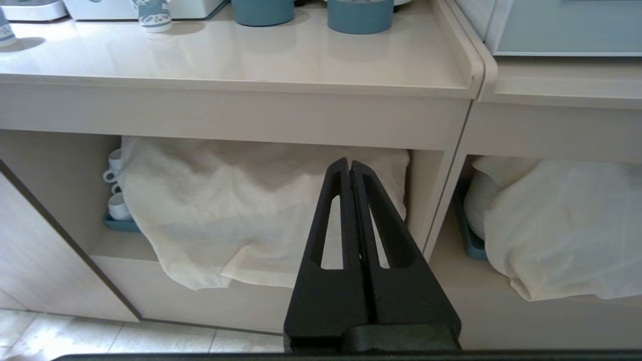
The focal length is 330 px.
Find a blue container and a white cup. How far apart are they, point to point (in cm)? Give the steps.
Blue container: pixel (357, 16), depth: about 55.2 cm
White cup: pixel (119, 211), depth: about 85.6 cm
Difference in the image plane: about 69.6 cm
Depth difference = 85.6 - 55.2 = 30.4 cm
Total distance = sqrt(difference in the image plane^2 + depth difference^2) = sqrt(69.6^2 + 30.4^2) = 75.9 cm
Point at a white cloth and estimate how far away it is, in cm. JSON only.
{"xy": [221, 196], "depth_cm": 76.1}
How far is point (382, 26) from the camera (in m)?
0.571
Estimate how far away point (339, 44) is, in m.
0.534
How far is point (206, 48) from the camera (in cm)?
53.5
